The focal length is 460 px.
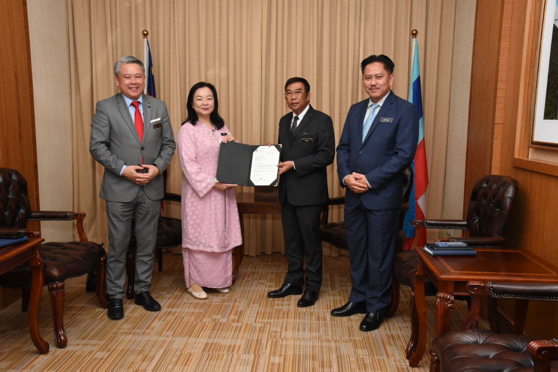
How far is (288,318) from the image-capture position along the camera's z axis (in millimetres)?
3396

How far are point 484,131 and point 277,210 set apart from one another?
6.12 feet

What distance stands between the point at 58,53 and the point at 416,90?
371 cm

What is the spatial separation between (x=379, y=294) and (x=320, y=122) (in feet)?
4.43

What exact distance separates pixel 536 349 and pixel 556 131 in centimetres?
153

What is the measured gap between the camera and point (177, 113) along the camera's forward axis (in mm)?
4988

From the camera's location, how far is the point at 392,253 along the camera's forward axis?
3.18 metres

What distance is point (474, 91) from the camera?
367 centimetres

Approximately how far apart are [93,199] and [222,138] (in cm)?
230

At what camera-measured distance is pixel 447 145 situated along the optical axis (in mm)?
4852

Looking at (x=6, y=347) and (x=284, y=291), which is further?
(x=284, y=291)

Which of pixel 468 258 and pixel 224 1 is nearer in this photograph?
pixel 468 258

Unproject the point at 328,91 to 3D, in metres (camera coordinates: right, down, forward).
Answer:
(0.52, -1.01, 4.88)

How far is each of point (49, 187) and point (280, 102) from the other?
2551 millimetres

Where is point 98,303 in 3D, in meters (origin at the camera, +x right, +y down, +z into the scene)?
(-1.46, 0.95, 3.67)

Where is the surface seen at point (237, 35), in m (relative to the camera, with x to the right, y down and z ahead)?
(-0.44, -1.62, 4.91)

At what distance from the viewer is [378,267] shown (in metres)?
3.18

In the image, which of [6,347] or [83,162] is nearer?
[6,347]

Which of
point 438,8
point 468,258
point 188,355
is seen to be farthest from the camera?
point 438,8

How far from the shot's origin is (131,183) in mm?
3354

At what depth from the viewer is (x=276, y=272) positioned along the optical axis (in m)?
4.54

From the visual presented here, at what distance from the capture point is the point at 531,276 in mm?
2109

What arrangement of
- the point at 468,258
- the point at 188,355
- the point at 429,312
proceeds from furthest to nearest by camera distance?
the point at 429,312, the point at 188,355, the point at 468,258
